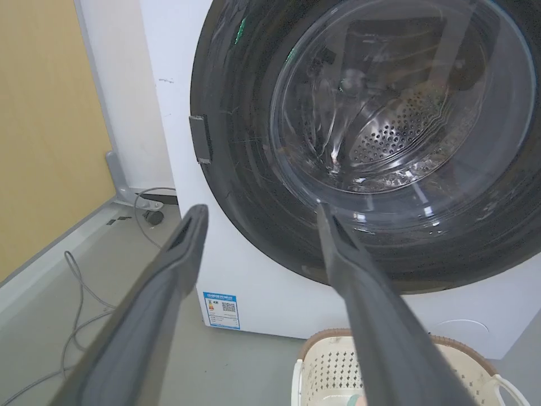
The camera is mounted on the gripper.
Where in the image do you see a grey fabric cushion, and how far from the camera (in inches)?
can't see any grey fabric cushion
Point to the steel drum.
(400, 130)
